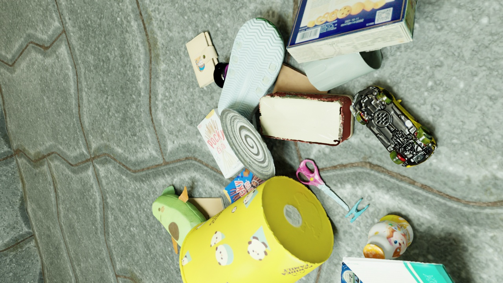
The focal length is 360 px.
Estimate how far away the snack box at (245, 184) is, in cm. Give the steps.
Edge pixels: (230, 203), (261, 179)
Physical size ≈ 9.4 cm
Size in pixels = √((261 − 230)² + (203 − 179)²) = 39 px
Depth = focal length × physical size ÷ size in pixels = 360 × 9.4 ÷ 39 = 86.8 cm
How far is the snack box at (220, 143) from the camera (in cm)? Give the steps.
Edge pixels: (207, 115), (235, 174)
Physical size ≈ 16.2 cm
Size in pixels = √((235 − 207)² + (174 − 115)²) = 65 px
Depth = focal length × physical size ÷ size in pixels = 360 × 16.2 ÷ 65 = 89.7 cm
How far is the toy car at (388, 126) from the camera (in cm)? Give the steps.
Edge pixels: (357, 92), (425, 160)
Physical size ≈ 15.8 cm
Size in pixels = √((425 − 357)² + (160 − 92)²) = 96 px
Depth = focal length × physical size ÷ size in pixels = 360 × 15.8 ÷ 96 = 59.2 cm
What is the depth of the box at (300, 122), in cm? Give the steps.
Edge pixels: (258, 117), (353, 121)
Physical size ≈ 17.6 cm
Size in pixels = √((353 − 258)² + (121 − 117)²) = 95 px
Depth = focal length × physical size ÷ size in pixels = 360 × 17.6 ÷ 95 = 66.7 cm
